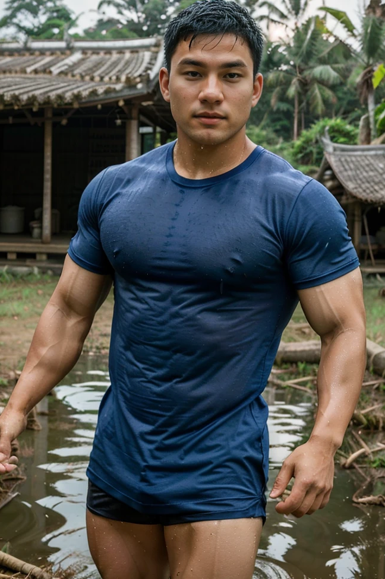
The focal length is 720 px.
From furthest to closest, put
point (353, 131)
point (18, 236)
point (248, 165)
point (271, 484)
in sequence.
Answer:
point (353, 131), point (18, 236), point (271, 484), point (248, 165)

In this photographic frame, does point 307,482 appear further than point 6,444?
No

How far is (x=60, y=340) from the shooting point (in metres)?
2.25

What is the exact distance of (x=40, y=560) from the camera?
3.31 metres

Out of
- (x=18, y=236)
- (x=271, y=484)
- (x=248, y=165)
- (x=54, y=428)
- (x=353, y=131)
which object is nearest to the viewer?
(x=248, y=165)

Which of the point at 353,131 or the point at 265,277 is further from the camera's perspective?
the point at 353,131

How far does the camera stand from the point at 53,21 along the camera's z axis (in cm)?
3874

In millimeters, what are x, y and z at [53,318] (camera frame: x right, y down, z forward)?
(-436, 93, 2257)

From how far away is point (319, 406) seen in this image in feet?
5.98

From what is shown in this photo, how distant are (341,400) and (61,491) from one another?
2.71m

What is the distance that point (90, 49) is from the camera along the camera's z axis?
16.3 meters

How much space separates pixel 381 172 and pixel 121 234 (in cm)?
1643

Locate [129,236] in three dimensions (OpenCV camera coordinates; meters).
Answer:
(-0.18, -0.15, 2.00)

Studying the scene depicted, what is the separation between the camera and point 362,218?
18.2 metres

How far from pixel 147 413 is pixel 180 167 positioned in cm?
71

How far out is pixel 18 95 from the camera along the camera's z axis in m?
11.2

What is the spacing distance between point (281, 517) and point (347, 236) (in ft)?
8.18

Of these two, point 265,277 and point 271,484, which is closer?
point 265,277

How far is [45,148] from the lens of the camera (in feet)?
43.3

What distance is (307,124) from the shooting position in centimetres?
4088

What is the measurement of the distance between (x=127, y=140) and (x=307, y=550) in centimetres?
1048

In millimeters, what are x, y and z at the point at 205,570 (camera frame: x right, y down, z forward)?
(34, 712, 1815)

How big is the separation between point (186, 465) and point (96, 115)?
1263 cm
